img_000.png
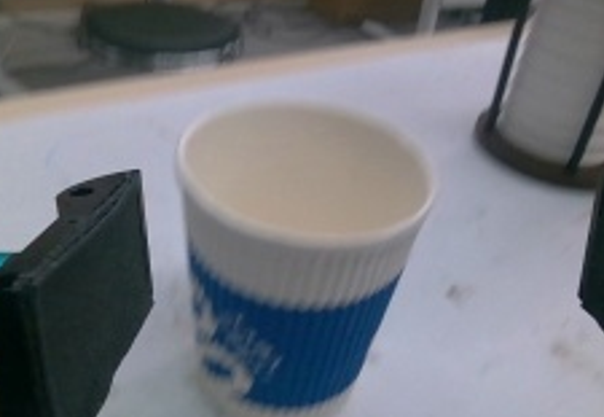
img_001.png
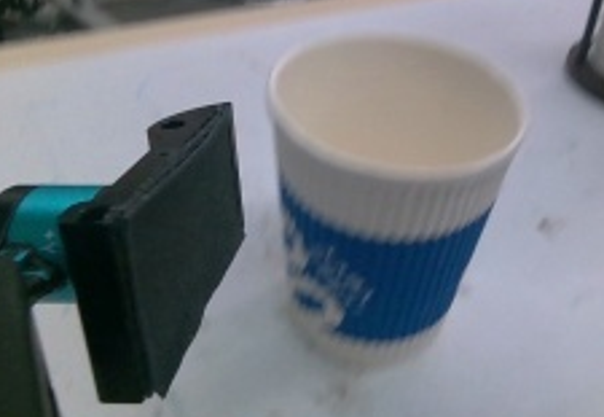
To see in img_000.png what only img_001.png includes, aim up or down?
down
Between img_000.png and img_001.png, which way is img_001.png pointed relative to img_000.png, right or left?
left
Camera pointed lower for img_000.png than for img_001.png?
no
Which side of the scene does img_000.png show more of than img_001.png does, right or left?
right
